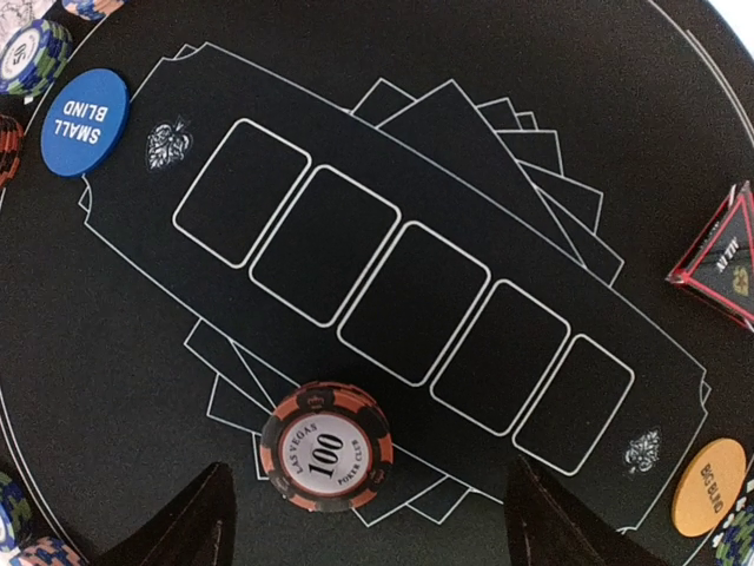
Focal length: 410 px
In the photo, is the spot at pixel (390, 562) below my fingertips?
Yes.

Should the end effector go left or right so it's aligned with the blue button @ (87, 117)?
Left.

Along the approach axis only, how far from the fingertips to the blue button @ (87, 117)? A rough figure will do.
About 3 inches.

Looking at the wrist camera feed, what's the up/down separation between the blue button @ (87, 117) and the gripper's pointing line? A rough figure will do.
4 inches up.

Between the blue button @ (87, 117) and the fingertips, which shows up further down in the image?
The fingertips.

